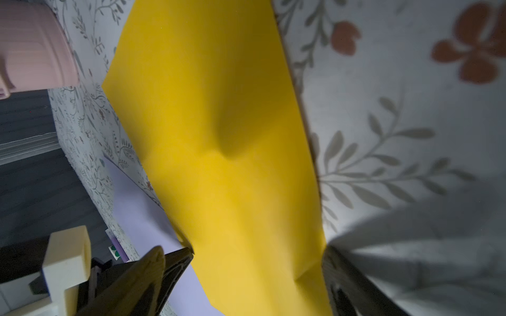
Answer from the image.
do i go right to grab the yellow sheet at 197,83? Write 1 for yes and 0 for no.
0
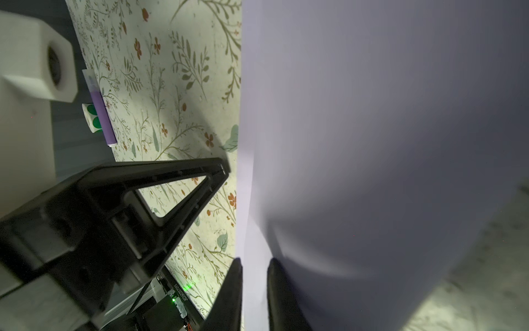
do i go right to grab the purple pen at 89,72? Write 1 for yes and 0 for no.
0
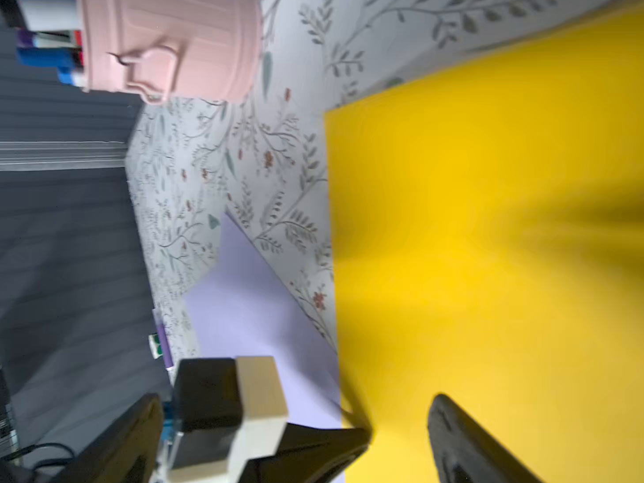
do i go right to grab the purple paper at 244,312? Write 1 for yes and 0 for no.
0
